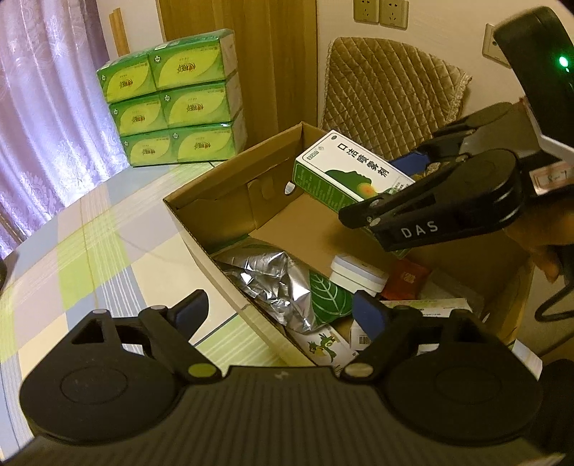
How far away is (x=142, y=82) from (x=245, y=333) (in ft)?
1.48

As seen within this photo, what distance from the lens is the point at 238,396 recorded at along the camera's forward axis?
5.0cm

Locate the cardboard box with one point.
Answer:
(215,179)

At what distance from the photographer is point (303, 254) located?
36.0 centimetres

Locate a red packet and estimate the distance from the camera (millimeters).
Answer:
(405, 280), 293 millimeters

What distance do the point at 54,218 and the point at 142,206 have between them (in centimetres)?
26.6

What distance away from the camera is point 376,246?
0.35m

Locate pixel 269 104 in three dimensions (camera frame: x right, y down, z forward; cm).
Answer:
(-3.5, -37.5, 74.9)

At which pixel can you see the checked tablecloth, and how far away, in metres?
(90, 251), 0.383 metres

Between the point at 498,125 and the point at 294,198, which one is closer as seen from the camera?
the point at 498,125

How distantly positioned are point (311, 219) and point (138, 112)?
391 mm

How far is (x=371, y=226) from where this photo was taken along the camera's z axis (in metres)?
0.14

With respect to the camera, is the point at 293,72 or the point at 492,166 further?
the point at 293,72

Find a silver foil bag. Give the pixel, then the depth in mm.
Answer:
[266,283], 287 mm

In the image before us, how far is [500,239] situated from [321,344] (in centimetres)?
21.1

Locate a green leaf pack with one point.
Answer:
[330, 298]

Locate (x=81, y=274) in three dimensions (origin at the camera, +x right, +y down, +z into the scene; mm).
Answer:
(-333, 76, 352)

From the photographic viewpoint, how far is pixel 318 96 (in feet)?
2.88

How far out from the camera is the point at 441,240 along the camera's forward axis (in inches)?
4.25

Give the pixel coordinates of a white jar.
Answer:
[359, 274]

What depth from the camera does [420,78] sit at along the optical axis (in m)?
0.52

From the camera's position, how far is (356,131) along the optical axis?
2.472 feet

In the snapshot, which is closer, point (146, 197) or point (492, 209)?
point (492, 209)
